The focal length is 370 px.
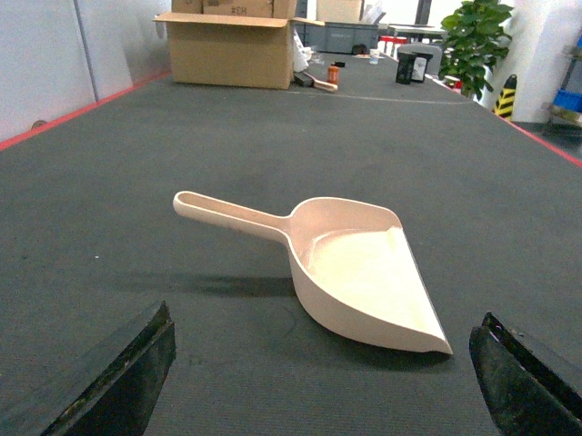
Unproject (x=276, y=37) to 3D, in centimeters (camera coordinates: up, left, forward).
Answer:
(72.1, 9.2, 139.1)

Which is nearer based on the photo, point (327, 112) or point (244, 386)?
point (244, 386)

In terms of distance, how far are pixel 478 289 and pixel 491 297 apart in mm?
17

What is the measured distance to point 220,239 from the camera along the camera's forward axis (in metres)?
0.497

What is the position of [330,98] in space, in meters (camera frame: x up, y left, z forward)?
(0.499, -0.115, 1.425)

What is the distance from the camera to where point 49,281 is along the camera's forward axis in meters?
0.407

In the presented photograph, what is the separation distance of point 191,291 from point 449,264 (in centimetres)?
31.7

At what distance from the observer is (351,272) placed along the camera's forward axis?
1.432ft

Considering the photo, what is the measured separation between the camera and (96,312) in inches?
14.42

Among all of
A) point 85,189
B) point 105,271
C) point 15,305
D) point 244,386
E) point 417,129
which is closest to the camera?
point 244,386

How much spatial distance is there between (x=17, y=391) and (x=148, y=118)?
0.952 m

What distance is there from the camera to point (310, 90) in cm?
157.8

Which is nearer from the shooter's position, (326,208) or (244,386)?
(244,386)

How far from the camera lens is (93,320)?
1.172 feet

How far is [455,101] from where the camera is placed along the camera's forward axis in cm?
141.1

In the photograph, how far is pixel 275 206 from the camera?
59.2 centimetres

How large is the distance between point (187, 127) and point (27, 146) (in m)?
0.372

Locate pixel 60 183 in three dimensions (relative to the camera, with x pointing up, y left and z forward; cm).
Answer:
(7.6, 42.5, 64.1)

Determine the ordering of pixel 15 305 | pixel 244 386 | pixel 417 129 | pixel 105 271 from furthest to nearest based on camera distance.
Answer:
pixel 417 129 > pixel 105 271 > pixel 15 305 > pixel 244 386

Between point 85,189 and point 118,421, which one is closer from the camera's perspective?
point 118,421

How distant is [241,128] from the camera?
101.7 centimetres

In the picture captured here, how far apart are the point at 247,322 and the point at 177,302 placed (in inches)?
3.16

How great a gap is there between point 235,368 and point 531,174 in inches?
28.88
